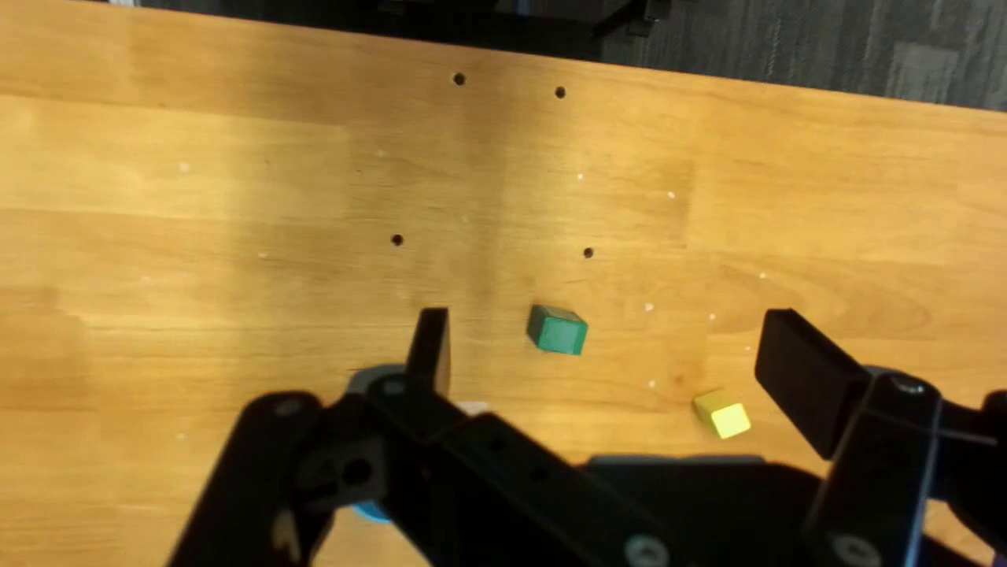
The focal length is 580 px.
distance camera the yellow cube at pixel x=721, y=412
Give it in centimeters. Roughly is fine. In this image, the depth of the yellow cube at pixel x=721, y=412 is roughly 52 centimeters.
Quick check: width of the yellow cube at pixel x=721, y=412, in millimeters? The yellow cube at pixel x=721, y=412 is roughly 38 millimeters across.
